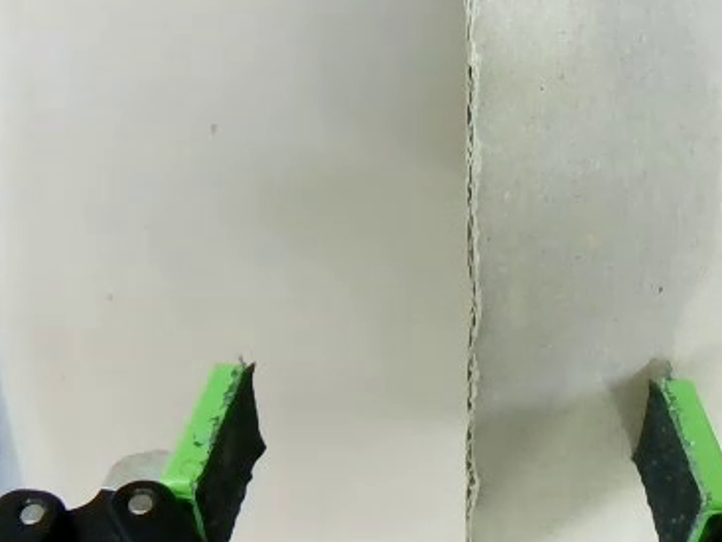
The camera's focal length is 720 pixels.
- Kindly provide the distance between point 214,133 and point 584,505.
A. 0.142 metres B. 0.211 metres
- B
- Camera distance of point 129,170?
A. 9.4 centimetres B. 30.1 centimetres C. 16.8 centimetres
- B
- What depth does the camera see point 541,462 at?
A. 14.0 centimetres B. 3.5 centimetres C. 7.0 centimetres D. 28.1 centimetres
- A
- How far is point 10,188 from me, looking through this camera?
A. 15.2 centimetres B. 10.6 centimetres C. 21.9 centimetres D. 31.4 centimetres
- D
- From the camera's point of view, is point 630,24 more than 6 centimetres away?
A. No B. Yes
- B
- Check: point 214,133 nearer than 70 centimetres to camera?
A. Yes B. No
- A
